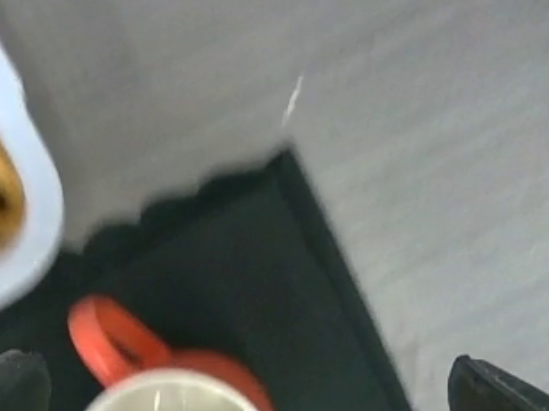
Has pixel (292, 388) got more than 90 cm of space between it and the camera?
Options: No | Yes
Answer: No
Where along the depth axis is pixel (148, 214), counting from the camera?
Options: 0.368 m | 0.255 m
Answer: 0.368 m
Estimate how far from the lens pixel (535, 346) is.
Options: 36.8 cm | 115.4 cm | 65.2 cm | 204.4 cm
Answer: 36.8 cm
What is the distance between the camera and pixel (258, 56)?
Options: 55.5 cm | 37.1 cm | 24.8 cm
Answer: 37.1 cm
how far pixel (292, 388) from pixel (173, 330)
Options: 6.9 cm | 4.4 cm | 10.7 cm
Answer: 6.9 cm
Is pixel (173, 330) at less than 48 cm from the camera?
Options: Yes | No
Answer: Yes
